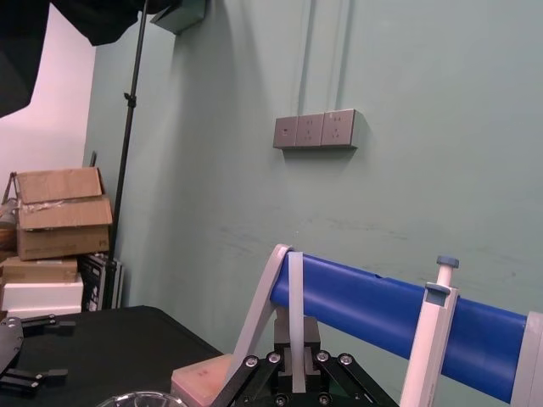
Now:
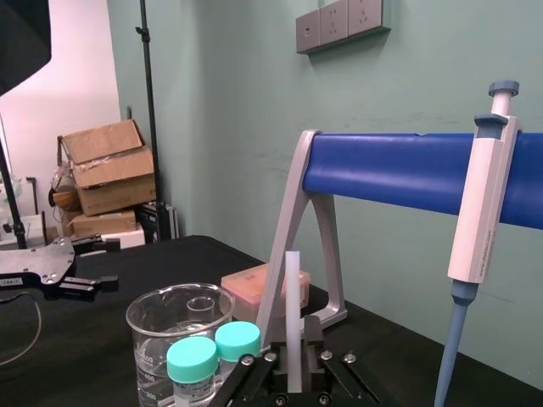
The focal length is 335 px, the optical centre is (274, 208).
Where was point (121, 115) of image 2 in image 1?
[84, 158]
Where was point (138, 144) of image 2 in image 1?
[98, 193]
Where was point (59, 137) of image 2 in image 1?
[13, 174]
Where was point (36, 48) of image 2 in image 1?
[18, 91]
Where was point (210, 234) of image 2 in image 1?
[158, 301]
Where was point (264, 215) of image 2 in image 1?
[217, 289]
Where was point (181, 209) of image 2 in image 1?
[130, 265]
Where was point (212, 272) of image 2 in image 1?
[160, 356]
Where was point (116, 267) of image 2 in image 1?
[54, 338]
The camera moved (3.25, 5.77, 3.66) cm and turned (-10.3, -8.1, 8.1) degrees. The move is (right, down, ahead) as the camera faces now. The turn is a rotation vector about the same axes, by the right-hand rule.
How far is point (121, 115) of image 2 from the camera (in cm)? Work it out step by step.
In image 1: (84, 158)
Lens distortion: small
Without the rotation = (84, 158) rotated by (10.3, 8.1, -8.1) degrees = (128, 124)
Shift in y = 124 - 115 = 9 px, too small to triangulate
Estimated depth ≈ 250.7 cm
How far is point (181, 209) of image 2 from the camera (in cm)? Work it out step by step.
In image 1: (130, 265)
Lens distortion: small
Without the rotation = (130, 265) rotated by (10.3, 8.1, -8.1) degrees = (190, 218)
Shift in x = 190 - 181 = 9 px, too small to triangulate
Estimated depth ≈ 178.2 cm
